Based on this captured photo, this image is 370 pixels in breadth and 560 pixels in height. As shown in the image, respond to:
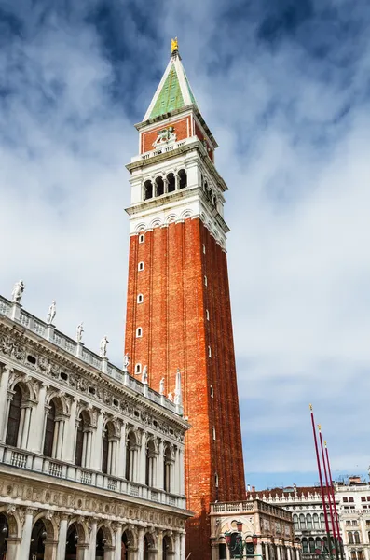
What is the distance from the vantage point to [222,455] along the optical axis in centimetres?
4697

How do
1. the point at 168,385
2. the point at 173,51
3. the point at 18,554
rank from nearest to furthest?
the point at 18,554, the point at 168,385, the point at 173,51

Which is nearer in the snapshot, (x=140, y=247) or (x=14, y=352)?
(x=14, y=352)

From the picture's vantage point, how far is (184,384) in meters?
48.2

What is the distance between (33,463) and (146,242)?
119ft

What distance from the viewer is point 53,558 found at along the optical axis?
24.0 metres

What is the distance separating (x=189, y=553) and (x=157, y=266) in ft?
88.1

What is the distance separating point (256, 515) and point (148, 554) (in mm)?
9941

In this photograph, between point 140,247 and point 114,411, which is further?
point 140,247

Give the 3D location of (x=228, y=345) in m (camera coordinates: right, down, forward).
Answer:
(4.43, 6.65, 56.09)

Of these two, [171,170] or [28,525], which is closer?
[28,525]

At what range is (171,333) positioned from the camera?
5159 cm

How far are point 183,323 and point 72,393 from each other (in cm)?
2422

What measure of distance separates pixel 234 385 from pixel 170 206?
64.0 ft

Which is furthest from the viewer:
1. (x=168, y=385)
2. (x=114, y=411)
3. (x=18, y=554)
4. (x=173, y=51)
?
(x=173, y=51)

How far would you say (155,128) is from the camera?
212ft

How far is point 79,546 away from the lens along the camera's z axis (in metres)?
26.4

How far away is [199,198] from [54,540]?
38801 millimetres

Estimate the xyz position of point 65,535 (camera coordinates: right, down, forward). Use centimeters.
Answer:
(-537, 1147, 2492)

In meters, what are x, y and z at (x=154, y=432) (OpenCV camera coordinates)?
(-2.00, 9.92, 36.06)

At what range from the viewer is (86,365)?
94.6 feet

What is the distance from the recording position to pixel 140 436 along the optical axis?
1351 inches

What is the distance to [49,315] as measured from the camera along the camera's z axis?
1086 inches
